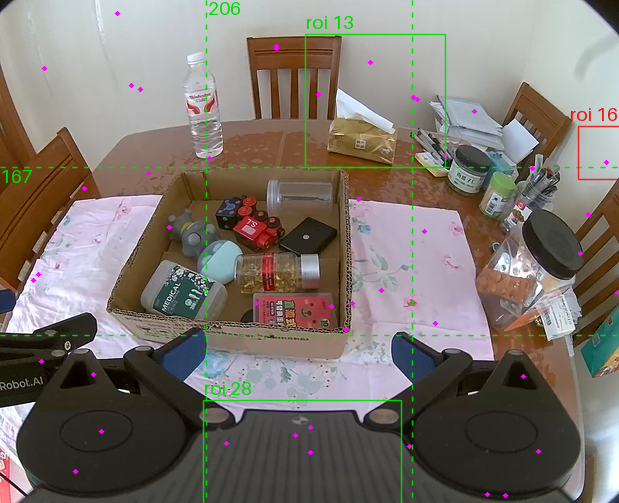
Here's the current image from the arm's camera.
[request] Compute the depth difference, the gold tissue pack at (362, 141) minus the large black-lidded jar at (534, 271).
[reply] Around 9.8 inches deeper.
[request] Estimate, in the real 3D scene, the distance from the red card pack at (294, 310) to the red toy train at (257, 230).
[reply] Straight line: 4.6 inches.
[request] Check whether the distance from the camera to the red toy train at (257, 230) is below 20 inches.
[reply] yes
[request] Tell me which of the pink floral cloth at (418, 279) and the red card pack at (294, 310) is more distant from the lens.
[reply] Probably the pink floral cloth.
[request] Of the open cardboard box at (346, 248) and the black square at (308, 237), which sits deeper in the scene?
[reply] The black square is the farther one.
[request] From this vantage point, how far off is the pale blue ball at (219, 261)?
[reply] 12.9 inches, roughly.
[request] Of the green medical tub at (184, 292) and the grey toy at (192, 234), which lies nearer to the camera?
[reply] Pretty sure it's the green medical tub.
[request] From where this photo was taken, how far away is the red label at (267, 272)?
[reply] Roughly 11.7 inches.
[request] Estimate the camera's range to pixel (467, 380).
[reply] About 3.1 inches from the camera.
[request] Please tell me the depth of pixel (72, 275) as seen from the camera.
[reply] The camera is 14.2 inches from pixel (72, 275).
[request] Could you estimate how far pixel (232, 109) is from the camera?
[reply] Roughly 46.8 inches from the viewpoint.
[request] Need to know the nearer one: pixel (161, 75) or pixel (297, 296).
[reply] The nearer one is pixel (297, 296).
